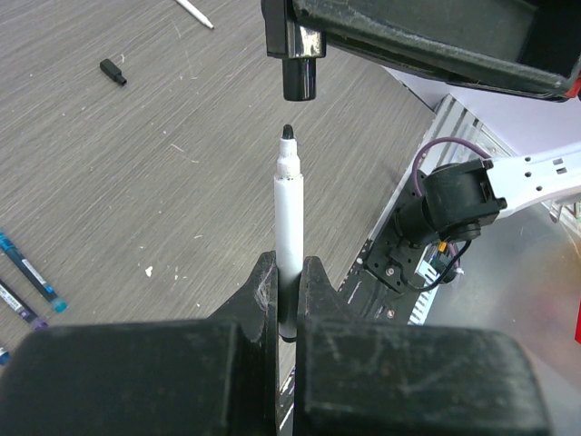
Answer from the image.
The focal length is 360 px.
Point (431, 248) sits 53.4 centimeters from the camera.
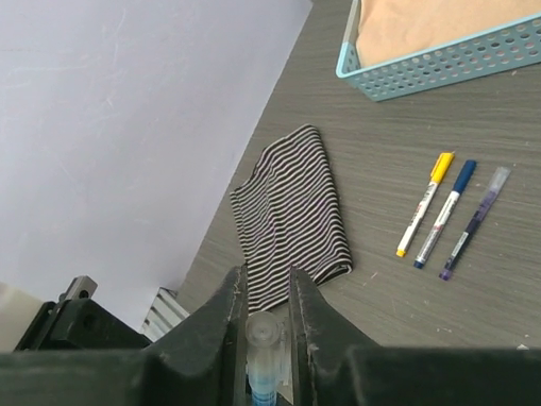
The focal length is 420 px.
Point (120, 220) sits 78.9 centimeters from the camera.
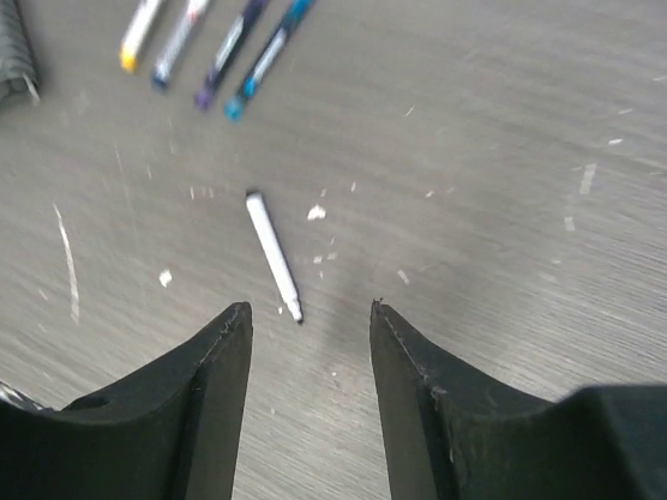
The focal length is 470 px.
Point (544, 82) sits 27.1 centimeters from the camera.
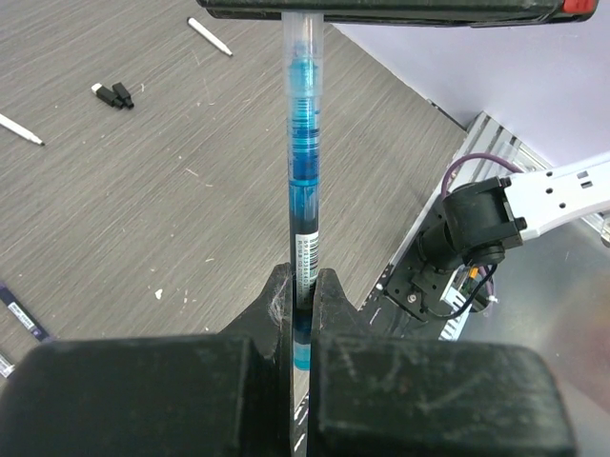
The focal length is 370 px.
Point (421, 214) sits 54.1 centimeters from the camera.
